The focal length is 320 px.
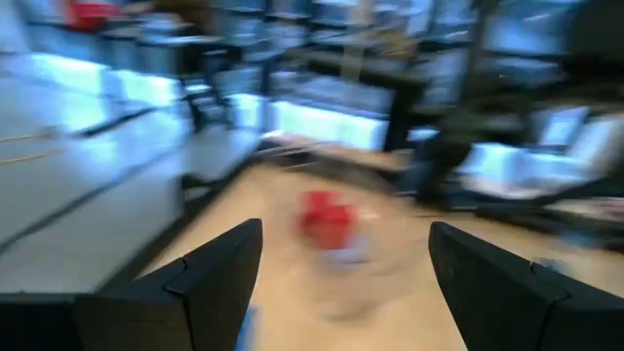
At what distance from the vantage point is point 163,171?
6.953 ft

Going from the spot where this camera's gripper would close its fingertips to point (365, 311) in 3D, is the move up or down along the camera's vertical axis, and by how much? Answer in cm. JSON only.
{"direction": "down", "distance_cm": 14.3}

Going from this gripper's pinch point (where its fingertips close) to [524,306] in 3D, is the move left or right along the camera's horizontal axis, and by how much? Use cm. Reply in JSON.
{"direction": "right", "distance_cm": 3.3}

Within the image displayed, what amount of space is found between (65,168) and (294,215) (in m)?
2.167

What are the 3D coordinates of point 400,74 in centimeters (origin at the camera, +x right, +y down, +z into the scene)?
(24.9, -30.4, 91.8)

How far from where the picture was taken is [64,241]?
150.0cm

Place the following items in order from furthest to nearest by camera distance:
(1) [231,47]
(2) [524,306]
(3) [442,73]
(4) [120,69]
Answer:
1. (4) [120,69]
2. (1) [231,47]
3. (3) [442,73]
4. (2) [524,306]

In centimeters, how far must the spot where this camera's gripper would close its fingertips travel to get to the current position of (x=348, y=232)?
31.3

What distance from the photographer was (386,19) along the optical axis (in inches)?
44.19

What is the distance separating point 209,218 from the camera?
1.625ft

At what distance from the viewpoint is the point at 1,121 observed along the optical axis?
243.0cm

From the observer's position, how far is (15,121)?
96.72 inches

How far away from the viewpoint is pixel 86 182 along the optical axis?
191.1cm

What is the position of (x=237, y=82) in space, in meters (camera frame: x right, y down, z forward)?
(-0.758, -0.945, 3.085)

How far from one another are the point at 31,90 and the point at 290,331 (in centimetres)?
394.5

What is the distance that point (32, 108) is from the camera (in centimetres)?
267.7

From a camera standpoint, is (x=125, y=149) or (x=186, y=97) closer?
(x=125, y=149)

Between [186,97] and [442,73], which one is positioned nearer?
[442,73]

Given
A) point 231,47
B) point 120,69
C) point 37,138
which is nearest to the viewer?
point 231,47

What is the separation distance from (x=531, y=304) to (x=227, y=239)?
0.072 metres

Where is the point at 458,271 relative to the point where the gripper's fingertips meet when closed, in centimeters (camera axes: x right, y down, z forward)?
(3.0, 0.7, -2.2)

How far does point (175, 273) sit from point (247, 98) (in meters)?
3.337

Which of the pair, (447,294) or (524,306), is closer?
(524,306)

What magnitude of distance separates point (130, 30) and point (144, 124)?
868mm

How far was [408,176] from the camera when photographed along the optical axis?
2.089 feet

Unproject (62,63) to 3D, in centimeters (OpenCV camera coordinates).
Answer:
(-281.1, -128.4, 348.6)

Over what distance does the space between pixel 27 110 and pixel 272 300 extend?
3.341 meters
